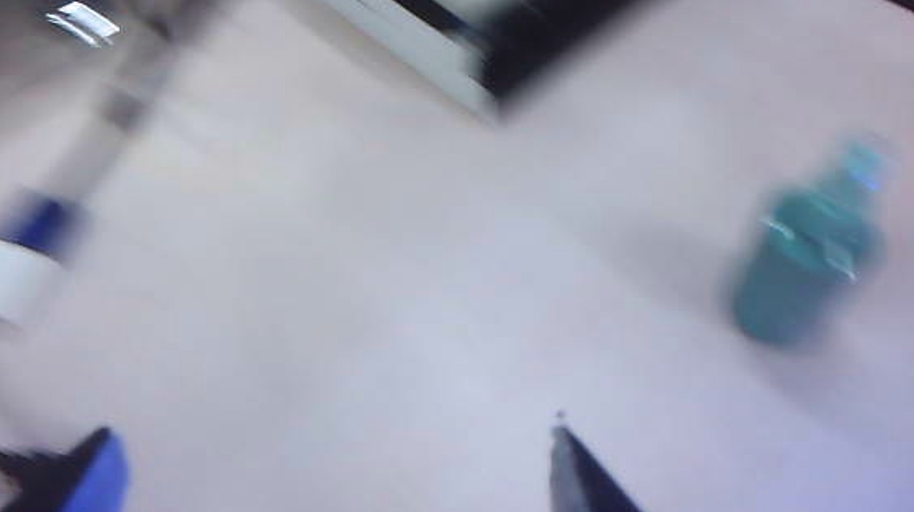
Input: Estimate the straight-line distance from the gripper tips to the sprayer seen at <803, 262>. Measure in millimetres. Digits only.
Output: 286
